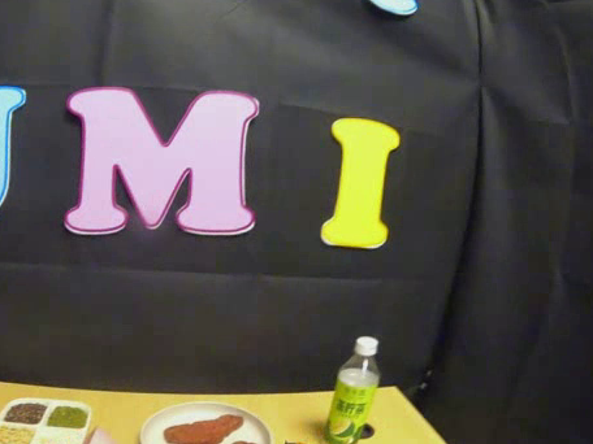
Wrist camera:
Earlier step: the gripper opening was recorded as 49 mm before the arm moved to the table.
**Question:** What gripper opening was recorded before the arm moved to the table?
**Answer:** 49 mm.

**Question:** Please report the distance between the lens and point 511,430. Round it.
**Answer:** Around 0.77m.

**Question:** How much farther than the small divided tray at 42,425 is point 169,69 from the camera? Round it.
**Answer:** Point 169,69 sits 0.22m further back.

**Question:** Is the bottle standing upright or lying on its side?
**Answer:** The bottle is standing upright.

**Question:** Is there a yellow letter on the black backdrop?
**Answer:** Yes, a yellow letter I.

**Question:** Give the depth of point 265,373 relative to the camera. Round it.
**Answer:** Somewhere near 0.82m.

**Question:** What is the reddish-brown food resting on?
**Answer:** A white plate.

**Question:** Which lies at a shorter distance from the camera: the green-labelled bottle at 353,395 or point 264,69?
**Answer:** The green-labelled bottle at 353,395 is the nearer one.

